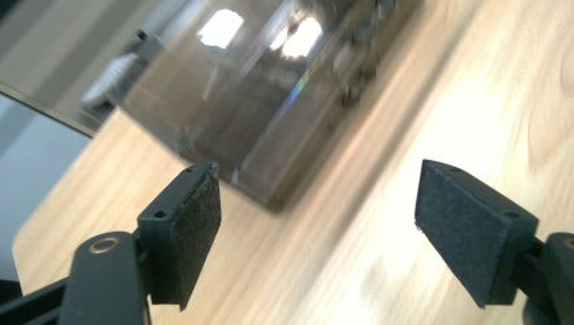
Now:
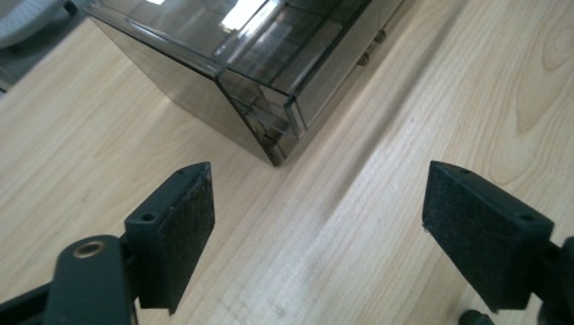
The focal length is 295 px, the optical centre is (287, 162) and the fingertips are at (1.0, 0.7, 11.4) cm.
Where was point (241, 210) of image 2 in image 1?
[245, 259]
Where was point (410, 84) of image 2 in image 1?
[408, 119]
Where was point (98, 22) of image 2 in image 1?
[124, 113]
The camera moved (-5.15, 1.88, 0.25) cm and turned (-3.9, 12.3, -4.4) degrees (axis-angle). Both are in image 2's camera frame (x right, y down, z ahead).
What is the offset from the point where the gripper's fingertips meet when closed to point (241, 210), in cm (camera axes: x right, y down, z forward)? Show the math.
Same point in image 1: (245, 259)
Lens distortion: small
With the camera's turn undone = (245, 259) rotated by (3.9, -12.3, 4.4) degrees = (172, 236)
Shift in x = 172 - 241 = -69 px
Pixels from centre = 172 - 287 = -115 px
Depth = (focal length * move right - pixels from centre * move ahead) / shift = (295 * (-5.15) - (-115) * 0.25) / (-69) = (-1519.25 - (-28.75)) / (-69) = -1490.5 / (-69) = 21.6 cm
Right of the camera = (x - centre x) * depth / focal length = (241 - 287) * 21.6 / 295 = -3.4 cm
Down from the camera = (y - centre y) * depth / focal length = (210 - 162) * 21.6 / 295 = 3.5 cm
From the fingertips = (right, down, depth) - fingertips = (-3.4, 3.5, 21.6) - (1.0, 0.7, 11.4) = (-4.4, 2.8, 10.2) cm
Between the fingers? no
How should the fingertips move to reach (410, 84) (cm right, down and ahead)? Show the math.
Same point in image 1: (408, 119)
Lens distortion: small
With the camera's turn undone = (408, 119) rotated by (3.9, -12.3, 4.4) degrees = (343, 108)
Shift in x = 343 - 410 = -67 px
Pixels from centre = 343 - 287 = 56 px
Depth = (focal length * move right - pixels from centre * move ahead) / shift = (295 * (-5.15) - 56 * 0.25) / (-67) = (-1519.25 - 14) / (-67) = -1533.25 / (-67) = 22.9 cm
Right of the camera = (x - centre x) * depth / focal length = (410 - 287) * 22.9 / 295 = 9.5 cm
Down from the camera = (y - centre y) * depth / focal length = (84 - 162) * 22.9 / 295 = -6.1 cm
From the fingertips = (right, down, depth) - fingertips = (9.5, -6.1, 22.9) - (1.0, 0.7, 11.4) = (8.5, -6.8, 11.5) cm
Between the fingers? no
